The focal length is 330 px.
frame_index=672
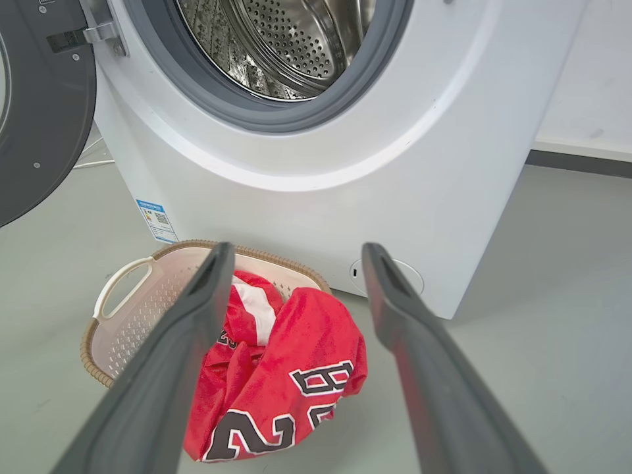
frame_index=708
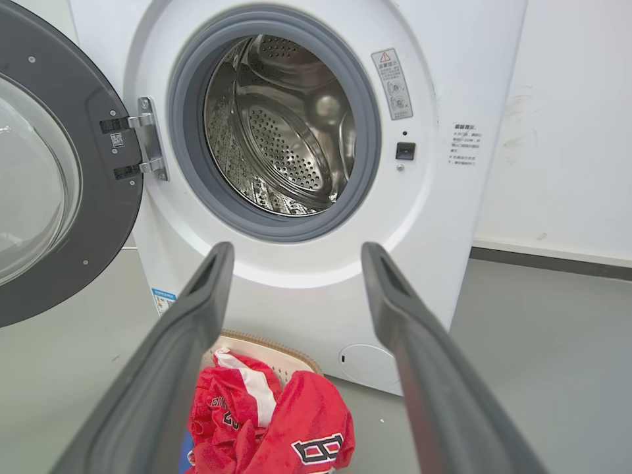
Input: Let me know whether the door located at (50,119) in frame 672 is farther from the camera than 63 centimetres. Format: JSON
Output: {"value": false}
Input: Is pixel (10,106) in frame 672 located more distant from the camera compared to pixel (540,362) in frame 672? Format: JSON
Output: {"value": false}
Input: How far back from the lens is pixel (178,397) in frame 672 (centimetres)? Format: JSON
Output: {"value_cm": 6.6}
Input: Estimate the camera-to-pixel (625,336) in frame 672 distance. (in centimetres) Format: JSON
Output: {"value_cm": 54.7}
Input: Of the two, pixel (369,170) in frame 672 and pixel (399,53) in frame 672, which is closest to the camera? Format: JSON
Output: {"value": "pixel (399,53) in frame 672"}
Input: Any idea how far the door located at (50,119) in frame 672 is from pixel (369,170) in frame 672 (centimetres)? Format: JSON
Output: {"value_cm": 41.3}
